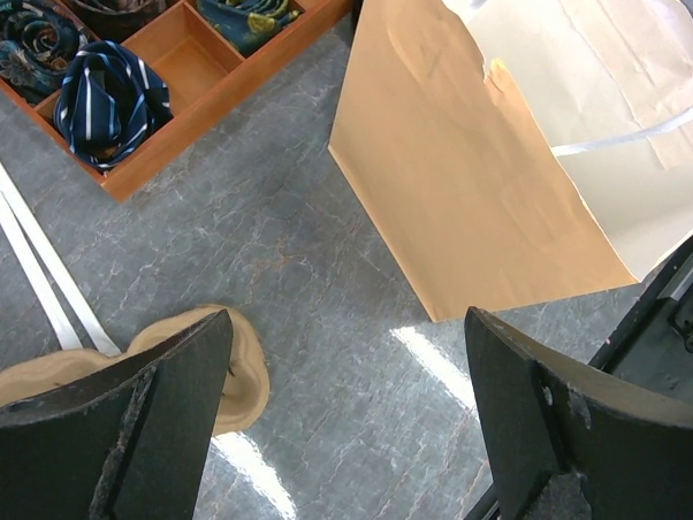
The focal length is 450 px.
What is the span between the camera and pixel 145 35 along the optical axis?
41.9 cm

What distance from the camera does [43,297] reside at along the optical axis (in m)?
0.398

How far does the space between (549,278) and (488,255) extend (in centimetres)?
5.2

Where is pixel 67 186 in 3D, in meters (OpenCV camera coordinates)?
(-0.261, -0.068, 0.423)

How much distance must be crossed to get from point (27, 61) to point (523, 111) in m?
0.377

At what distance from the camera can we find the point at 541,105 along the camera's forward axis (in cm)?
32.3

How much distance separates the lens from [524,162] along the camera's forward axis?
0.704 ft

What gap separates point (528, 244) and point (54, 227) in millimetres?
405

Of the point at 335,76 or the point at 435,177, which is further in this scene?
the point at 335,76

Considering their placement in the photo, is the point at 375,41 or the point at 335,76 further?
the point at 335,76

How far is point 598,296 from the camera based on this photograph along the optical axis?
486 millimetres

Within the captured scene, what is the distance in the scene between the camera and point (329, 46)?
494 mm

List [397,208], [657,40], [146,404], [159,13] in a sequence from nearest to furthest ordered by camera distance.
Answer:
[146,404]
[657,40]
[397,208]
[159,13]

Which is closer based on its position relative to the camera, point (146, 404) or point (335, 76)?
point (146, 404)

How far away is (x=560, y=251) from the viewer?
223 millimetres

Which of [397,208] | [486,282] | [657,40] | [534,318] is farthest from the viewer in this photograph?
[534,318]

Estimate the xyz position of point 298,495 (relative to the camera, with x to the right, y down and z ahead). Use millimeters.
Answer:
(-43, 212, 402)

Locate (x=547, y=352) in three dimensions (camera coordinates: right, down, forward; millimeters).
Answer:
(46, 21, 102)

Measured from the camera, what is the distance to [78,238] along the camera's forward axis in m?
0.415

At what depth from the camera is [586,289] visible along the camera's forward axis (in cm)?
21.9

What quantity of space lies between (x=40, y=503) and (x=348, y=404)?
1.246 ft

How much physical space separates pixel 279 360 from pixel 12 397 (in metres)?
0.210

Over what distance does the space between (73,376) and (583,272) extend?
1.235ft
